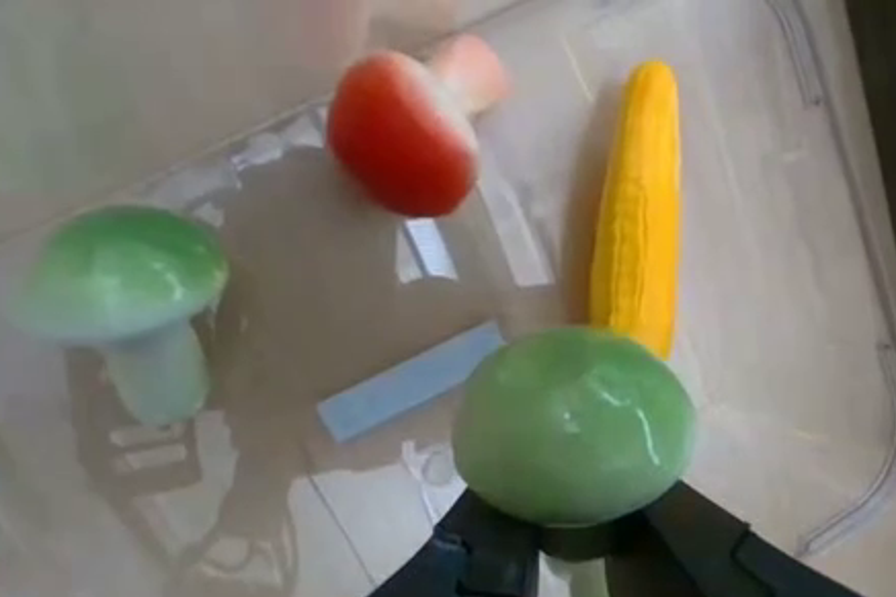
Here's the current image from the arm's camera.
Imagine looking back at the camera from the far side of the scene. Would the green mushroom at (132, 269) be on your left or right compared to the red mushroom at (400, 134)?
right
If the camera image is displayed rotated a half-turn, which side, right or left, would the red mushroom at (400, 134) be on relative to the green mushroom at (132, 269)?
left
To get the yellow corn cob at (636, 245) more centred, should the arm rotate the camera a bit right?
yes
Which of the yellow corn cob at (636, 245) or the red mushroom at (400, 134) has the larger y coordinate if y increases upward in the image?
the red mushroom
